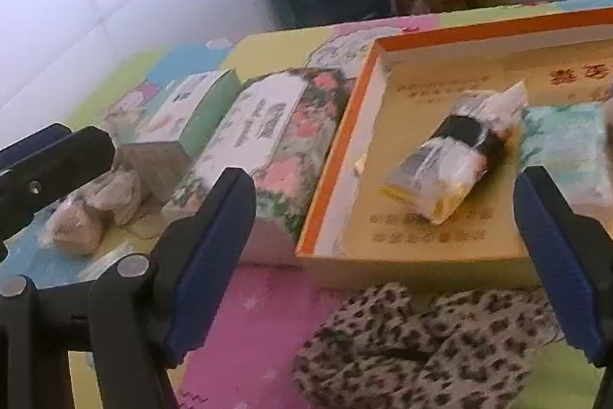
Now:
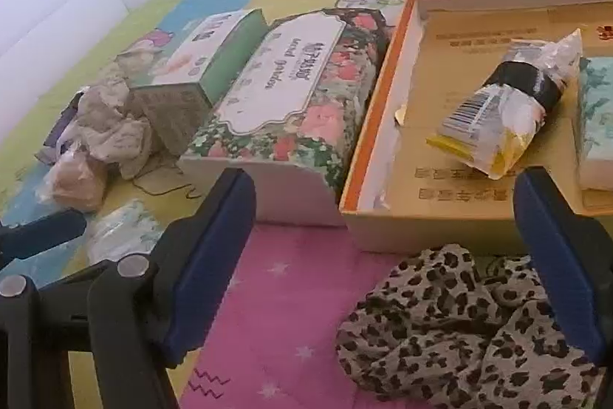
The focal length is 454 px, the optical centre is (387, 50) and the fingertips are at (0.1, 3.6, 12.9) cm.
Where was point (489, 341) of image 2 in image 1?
[421, 367]
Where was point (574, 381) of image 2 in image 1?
[491, 403]
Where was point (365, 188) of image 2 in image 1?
[323, 233]
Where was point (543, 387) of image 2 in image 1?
[463, 407]
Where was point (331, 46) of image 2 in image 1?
[292, 106]
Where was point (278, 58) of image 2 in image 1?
[247, 118]
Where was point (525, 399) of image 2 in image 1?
out of view
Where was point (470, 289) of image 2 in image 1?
[403, 322]
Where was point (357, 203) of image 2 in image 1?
[314, 247]
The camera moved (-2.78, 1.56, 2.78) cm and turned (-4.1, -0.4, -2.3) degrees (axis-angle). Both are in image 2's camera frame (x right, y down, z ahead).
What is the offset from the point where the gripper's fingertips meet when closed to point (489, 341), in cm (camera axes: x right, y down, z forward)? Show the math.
Same point in image 1: (421, 367)
Lens distortion: too large to triangulate
Depth by eye ≈ 14.4 cm
Right of the camera ≈ 3.9 cm
Down from the camera ≈ 11.1 cm
Offset = (right, down, depth) − fingertips = (3.9, 11.1, 14.4) − (0.1, 3.6, 12.9) = (3.8, 7.5, 1.5) cm
Between the fingers? no
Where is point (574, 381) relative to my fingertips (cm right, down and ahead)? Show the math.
Same point in image 1: (491, 403)
Lens distortion: too large to triangulate
Depth by eye ≈ 11.3 cm
Right of the camera ≈ 6.3 cm
Down from the camera ≈ 11.1 cm
Offset = (right, down, depth) − fingertips = (6.3, 11.1, 11.3) − (0.1, 3.6, 12.9) = (6.2, 7.5, -1.6) cm
Between the fingers? no
